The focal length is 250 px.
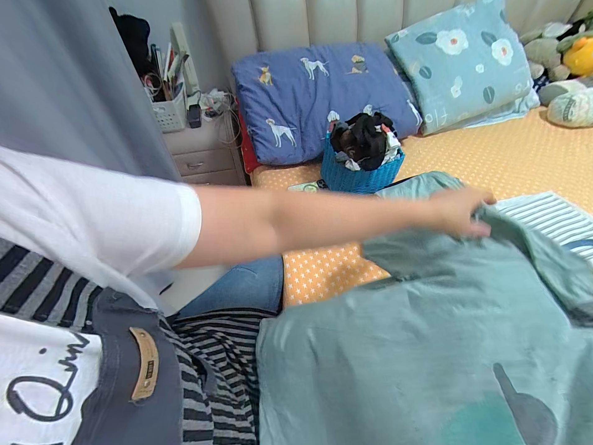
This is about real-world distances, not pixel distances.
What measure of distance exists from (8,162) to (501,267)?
546mm

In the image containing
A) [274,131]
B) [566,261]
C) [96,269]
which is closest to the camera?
[96,269]

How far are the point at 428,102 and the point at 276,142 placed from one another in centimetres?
65.9

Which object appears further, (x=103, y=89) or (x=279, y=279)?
(x=103, y=89)

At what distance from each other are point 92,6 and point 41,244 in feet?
3.455

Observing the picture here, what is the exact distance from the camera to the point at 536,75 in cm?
125.8

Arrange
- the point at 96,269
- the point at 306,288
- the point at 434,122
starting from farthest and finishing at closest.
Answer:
the point at 434,122 → the point at 306,288 → the point at 96,269

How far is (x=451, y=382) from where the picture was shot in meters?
0.335

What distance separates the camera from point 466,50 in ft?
3.337

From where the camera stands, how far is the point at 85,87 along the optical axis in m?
0.917

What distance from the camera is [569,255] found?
0.343 m

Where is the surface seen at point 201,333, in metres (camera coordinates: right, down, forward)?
(-0.185, 0.215, 0.483)

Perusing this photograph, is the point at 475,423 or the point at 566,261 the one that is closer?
the point at 475,423

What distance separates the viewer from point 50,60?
0.805 m

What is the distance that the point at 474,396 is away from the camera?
0.319m

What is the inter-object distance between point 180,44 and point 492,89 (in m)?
1.463

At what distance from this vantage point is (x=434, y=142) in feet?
3.493

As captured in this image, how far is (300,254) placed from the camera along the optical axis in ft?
2.352

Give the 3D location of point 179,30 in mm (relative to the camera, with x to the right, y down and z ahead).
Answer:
(-591, -965, 1254)

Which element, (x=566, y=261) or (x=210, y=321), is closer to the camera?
(x=566, y=261)

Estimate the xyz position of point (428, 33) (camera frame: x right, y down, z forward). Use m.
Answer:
(0.548, -0.786, 1.037)

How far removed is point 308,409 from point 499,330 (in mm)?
328

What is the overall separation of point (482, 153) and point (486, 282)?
87.7 cm
